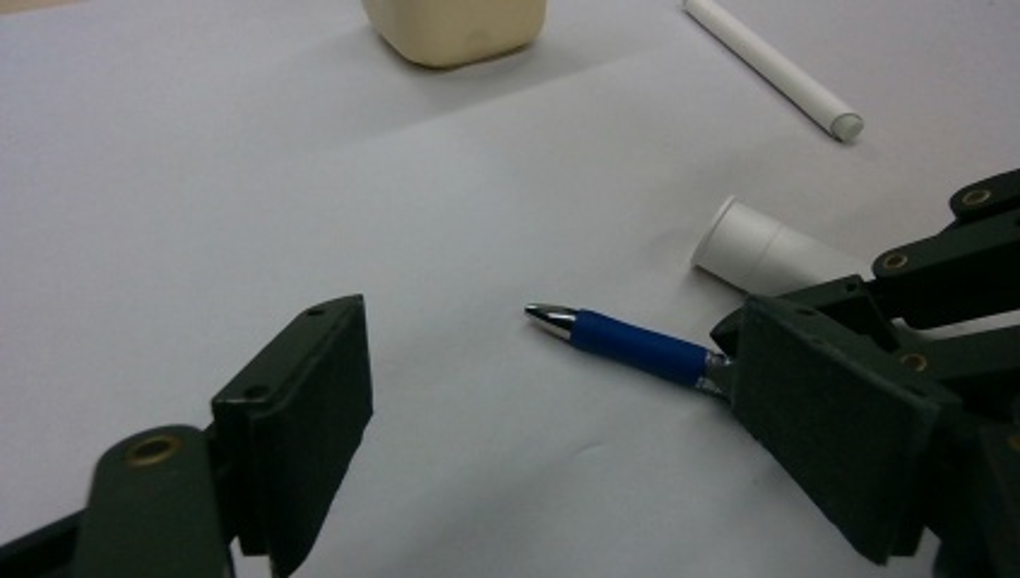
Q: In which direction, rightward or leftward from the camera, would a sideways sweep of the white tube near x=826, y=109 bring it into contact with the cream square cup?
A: leftward
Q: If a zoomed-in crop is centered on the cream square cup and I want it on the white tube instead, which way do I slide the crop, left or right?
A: right
